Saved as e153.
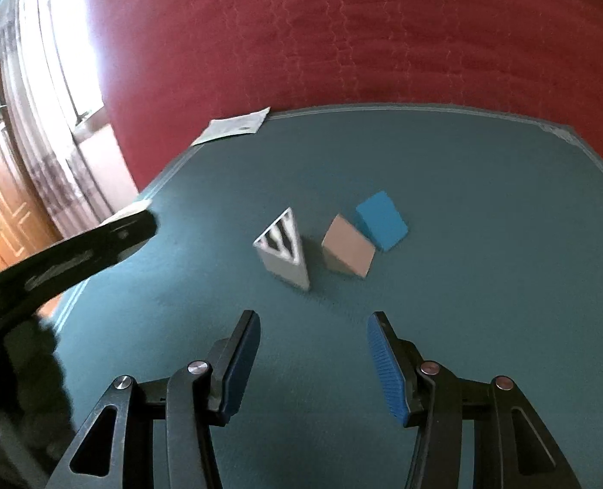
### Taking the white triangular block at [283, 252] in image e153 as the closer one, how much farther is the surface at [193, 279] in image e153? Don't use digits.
Four centimetres

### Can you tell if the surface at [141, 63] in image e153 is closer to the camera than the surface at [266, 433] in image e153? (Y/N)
N

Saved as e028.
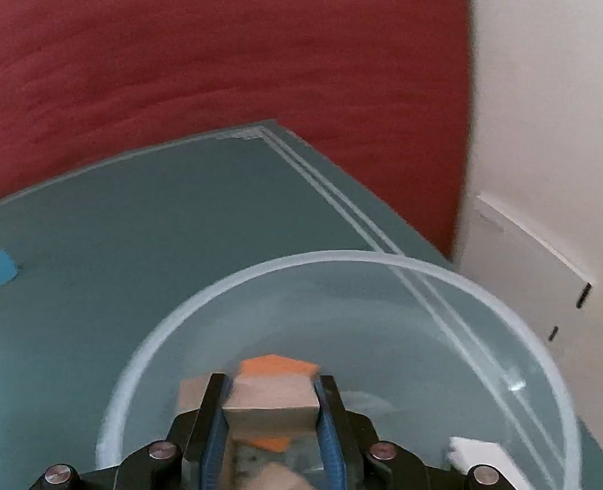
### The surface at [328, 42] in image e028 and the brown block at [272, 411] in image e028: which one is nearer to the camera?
The brown block at [272, 411] in image e028

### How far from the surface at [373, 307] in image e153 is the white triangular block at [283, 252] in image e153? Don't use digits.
Seven centimetres

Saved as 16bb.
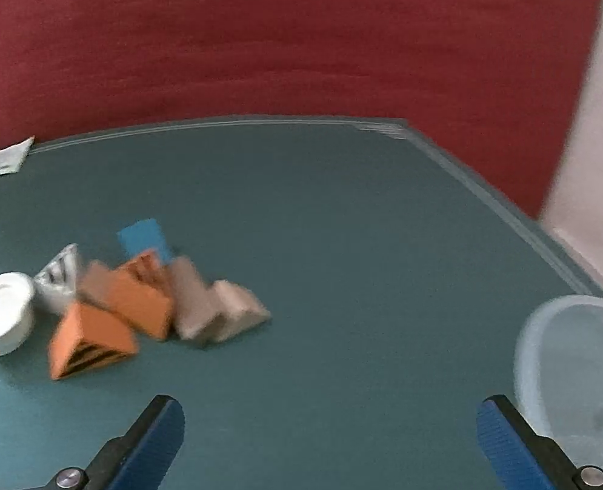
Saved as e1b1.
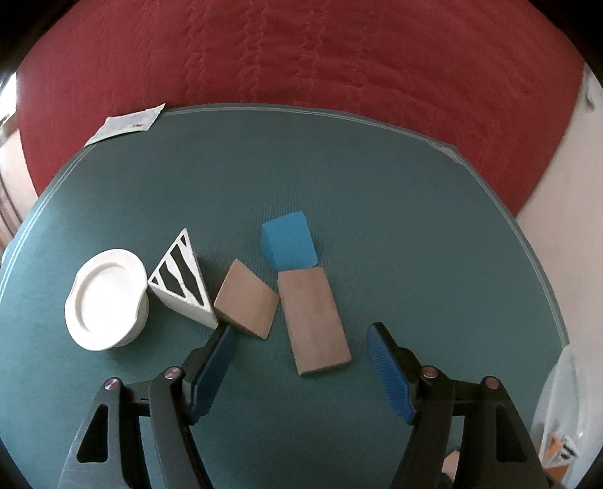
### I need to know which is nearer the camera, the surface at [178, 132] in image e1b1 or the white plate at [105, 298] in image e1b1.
The white plate at [105, 298] in image e1b1

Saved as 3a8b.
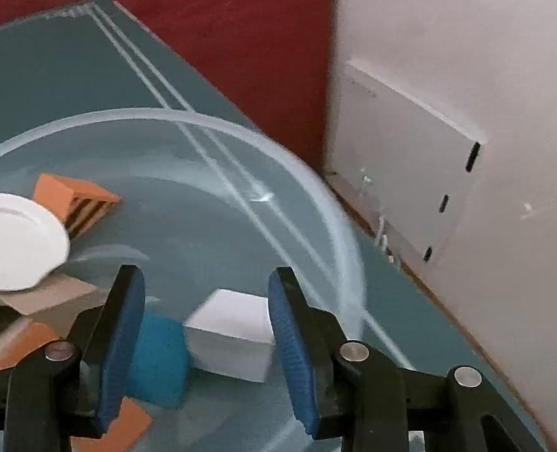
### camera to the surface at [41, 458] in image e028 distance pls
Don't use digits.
Fourteen centimetres

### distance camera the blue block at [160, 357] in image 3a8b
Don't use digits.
Fifteen centimetres

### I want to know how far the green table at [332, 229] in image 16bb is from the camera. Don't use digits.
Thirty centimetres

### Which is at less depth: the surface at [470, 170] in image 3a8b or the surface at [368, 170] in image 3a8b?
The surface at [470, 170] in image 3a8b

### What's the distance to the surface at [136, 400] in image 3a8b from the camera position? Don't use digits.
Fifteen centimetres

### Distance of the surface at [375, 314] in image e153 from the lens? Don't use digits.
Eleven centimetres

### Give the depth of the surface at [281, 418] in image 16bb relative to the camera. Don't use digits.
Sixteen centimetres

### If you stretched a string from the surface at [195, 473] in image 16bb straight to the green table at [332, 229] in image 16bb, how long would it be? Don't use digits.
Twenty-one centimetres

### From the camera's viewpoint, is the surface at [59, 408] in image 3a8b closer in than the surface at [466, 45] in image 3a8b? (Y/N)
Y

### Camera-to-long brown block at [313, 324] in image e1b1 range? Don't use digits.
Twelve centimetres

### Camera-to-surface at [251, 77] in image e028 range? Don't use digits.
Fifty-nine centimetres

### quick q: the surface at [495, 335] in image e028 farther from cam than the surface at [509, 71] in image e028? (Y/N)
N

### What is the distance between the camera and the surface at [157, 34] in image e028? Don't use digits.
Forty-nine centimetres

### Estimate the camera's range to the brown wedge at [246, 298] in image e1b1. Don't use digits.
Eleven centimetres

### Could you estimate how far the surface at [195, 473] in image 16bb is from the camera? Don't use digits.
Fourteen centimetres

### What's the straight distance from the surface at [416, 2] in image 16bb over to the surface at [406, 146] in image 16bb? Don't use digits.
Twenty-five centimetres

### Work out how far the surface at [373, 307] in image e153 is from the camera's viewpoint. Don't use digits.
Sixteen centimetres

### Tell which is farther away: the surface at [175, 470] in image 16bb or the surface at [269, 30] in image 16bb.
The surface at [269, 30] in image 16bb

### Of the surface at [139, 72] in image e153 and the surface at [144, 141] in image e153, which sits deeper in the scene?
The surface at [144, 141] in image e153

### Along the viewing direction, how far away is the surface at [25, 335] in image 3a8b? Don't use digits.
Thirteen centimetres

